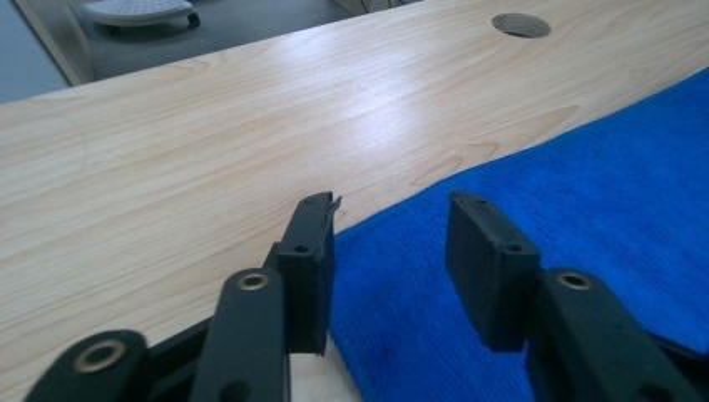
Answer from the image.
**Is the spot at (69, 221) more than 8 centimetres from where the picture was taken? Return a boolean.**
true

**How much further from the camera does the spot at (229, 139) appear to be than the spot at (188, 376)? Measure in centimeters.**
about 14.7 centimetres

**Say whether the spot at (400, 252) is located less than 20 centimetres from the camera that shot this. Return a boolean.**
true

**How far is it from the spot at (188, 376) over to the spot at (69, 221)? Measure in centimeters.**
about 15.2 centimetres

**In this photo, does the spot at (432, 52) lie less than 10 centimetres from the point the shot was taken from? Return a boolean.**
false

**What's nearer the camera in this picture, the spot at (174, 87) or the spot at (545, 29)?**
the spot at (174, 87)

